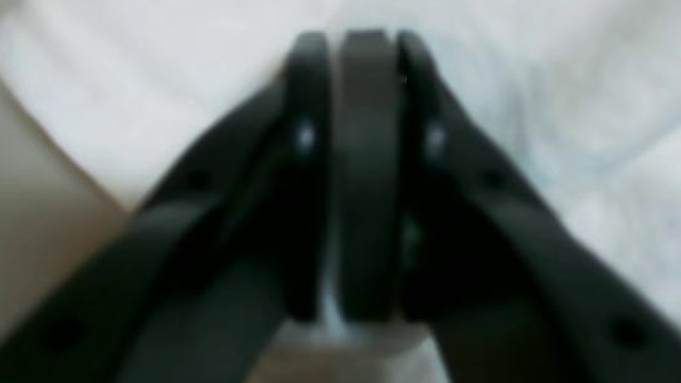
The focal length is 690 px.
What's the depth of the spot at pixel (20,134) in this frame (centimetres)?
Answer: Roughly 15.8 cm
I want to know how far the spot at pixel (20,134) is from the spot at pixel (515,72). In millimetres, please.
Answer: Roughly 112 mm
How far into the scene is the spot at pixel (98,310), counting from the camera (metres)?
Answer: Roughly 0.067 m
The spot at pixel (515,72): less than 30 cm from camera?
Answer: Yes
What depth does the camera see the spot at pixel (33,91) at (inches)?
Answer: Roughly 6.0 in
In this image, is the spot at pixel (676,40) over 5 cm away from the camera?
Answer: Yes
